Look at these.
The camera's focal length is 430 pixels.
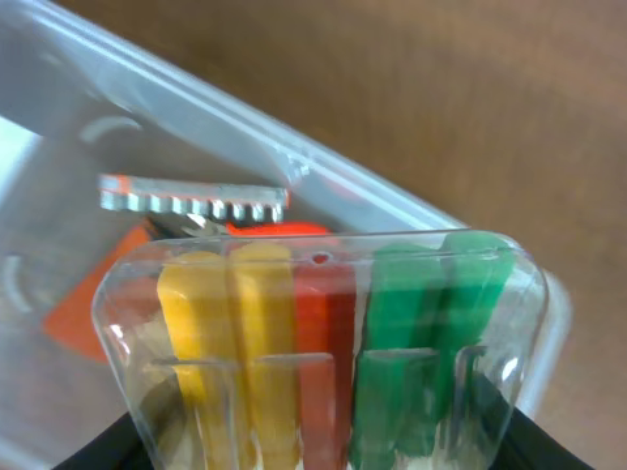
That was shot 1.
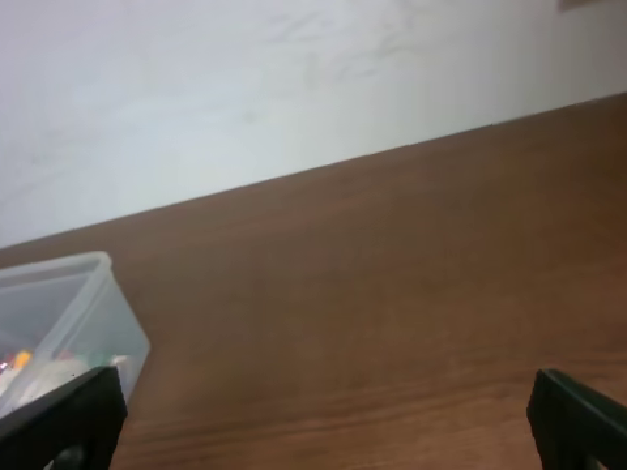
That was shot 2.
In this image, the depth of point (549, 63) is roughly 54.7 centimetres.
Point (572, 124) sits 53.5 centimetres from the camera.
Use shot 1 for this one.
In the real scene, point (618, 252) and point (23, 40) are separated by 40.7 centimetres, point to point.
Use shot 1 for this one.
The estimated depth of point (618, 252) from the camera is 30.3 centimetres.
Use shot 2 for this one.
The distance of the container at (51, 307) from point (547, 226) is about 45.1 centimetres.
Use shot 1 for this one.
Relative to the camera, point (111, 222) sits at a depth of 29.5 centimetres.
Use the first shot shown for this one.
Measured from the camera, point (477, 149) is 30.6 centimetres away.
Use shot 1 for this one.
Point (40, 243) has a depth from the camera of 29.2 centimetres.
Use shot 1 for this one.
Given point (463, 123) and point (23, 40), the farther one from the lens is point (463, 123).
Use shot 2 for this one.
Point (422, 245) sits 40.4 centimetres from the camera.
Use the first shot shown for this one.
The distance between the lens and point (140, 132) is 30.3 centimetres.
